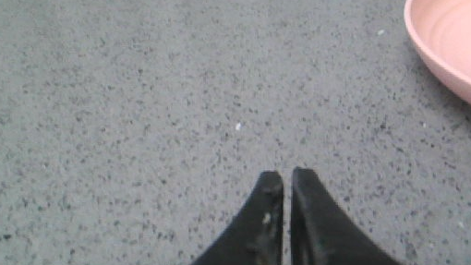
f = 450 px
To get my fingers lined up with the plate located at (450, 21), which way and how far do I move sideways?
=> right: 10 centimetres
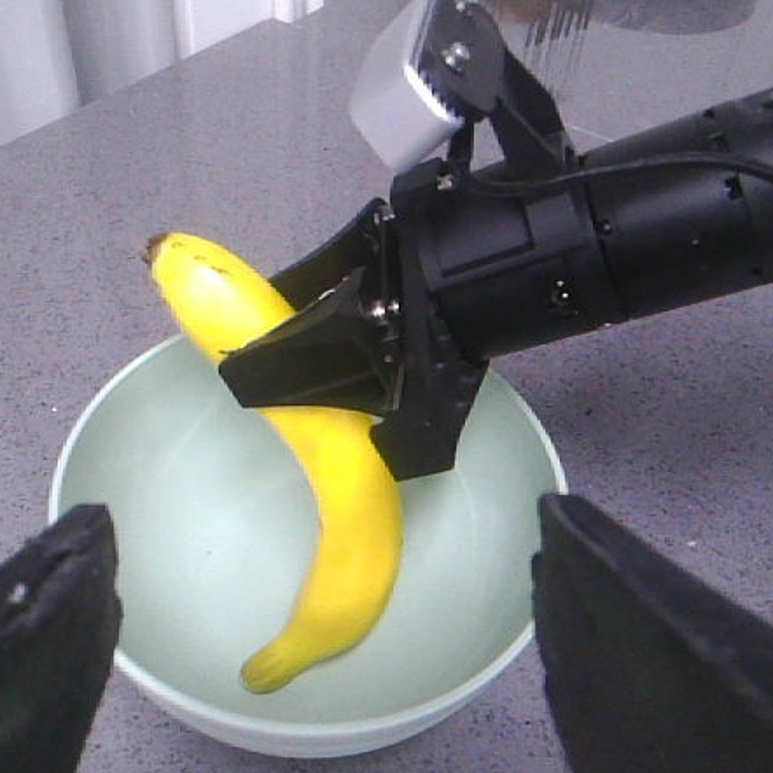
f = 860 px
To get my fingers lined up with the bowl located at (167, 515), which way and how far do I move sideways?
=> left: 7 centimetres
